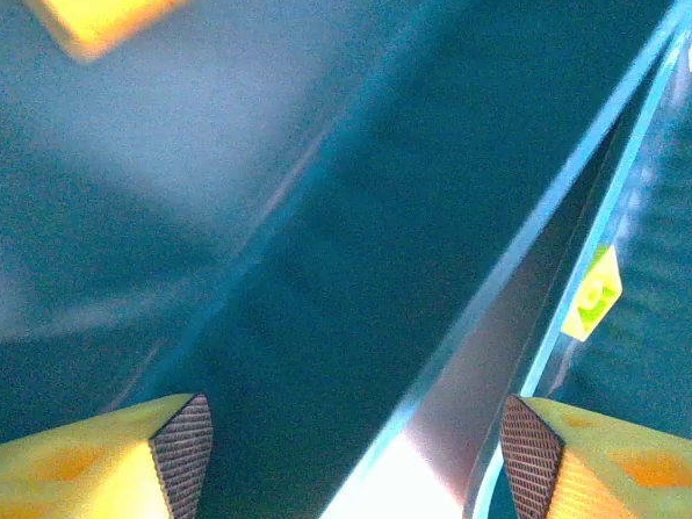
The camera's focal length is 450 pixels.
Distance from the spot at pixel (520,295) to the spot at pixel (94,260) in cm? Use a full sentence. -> The straight-line distance between the spot at pixel (94,260) and the spot at pixel (520,295) is 10.9 cm.
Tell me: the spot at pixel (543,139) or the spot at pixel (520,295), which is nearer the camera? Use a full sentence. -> Weighing the spot at pixel (543,139) against the spot at pixel (520,295) for camera distance, the nearer is the spot at pixel (543,139).
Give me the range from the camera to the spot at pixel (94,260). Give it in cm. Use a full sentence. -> Looking through the camera, the spot at pixel (94,260) is about 10.8 cm away.
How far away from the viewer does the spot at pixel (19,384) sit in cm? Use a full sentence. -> The camera sees the spot at pixel (19,384) at a depth of 10.7 cm.
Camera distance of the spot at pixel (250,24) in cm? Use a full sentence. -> From where the picture was taken, the spot at pixel (250,24) is about 11.0 cm away.
